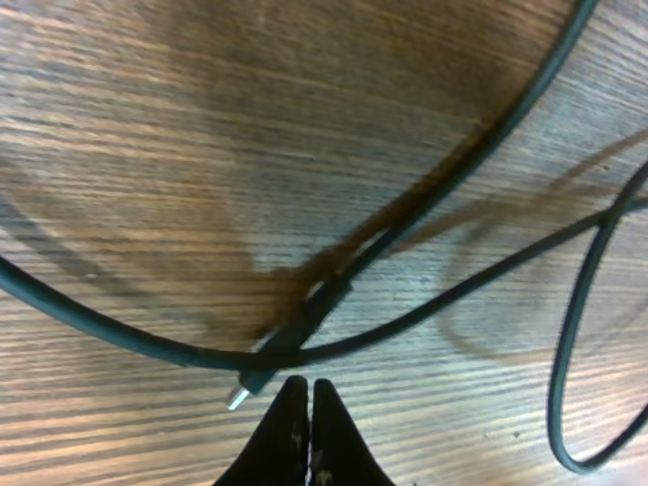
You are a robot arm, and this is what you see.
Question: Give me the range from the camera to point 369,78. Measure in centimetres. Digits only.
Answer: 8.9

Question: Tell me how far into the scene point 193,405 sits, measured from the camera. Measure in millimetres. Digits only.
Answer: 116

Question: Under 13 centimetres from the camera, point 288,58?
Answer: yep

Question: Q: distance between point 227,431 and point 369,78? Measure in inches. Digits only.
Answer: 4.1

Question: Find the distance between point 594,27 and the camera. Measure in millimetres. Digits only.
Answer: 106

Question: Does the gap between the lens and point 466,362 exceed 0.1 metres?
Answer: yep

